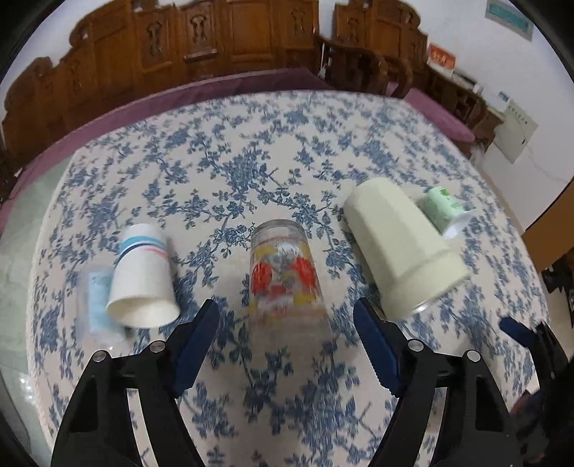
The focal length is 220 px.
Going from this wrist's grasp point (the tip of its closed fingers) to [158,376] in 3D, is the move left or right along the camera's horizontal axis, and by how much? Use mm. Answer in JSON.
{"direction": "left", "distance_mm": 42}

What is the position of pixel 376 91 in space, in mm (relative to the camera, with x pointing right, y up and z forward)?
(300, 510, 560)

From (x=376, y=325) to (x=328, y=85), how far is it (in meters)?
1.015

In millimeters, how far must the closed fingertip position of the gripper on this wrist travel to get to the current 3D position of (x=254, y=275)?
51

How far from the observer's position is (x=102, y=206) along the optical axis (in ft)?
0.829

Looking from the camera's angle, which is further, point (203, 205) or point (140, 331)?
point (203, 205)

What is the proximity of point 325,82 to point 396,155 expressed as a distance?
28.20 inches

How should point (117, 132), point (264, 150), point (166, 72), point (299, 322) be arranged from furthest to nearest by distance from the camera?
1. point (166, 72)
2. point (117, 132)
3. point (264, 150)
4. point (299, 322)

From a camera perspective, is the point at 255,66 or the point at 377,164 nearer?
the point at 377,164

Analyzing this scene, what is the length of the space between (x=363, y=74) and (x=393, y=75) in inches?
12.14

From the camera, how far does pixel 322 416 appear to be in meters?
0.154

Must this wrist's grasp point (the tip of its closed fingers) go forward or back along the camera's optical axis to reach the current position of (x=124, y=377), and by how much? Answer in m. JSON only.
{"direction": "back", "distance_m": 0.081}

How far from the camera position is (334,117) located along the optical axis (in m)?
0.400

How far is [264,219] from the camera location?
0.840ft

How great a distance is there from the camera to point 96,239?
8.87 inches

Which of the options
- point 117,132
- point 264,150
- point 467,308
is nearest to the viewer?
point 467,308

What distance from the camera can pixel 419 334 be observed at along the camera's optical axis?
195 mm

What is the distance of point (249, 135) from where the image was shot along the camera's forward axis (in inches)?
13.50

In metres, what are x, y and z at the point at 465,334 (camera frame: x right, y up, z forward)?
(0.226, -0.114, 0.193)

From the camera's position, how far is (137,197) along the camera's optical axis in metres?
0.264

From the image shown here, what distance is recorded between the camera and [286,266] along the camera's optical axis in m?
0.165

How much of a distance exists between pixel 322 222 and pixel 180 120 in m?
0.373

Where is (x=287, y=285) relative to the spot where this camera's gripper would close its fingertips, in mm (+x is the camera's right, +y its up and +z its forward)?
(1, 6, 26)

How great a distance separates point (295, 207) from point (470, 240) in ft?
0.958

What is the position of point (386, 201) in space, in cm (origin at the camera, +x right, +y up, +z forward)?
(9.4, 4.1, 19.1)

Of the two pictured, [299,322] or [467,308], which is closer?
[299,322]

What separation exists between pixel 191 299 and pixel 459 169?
1.858 ft
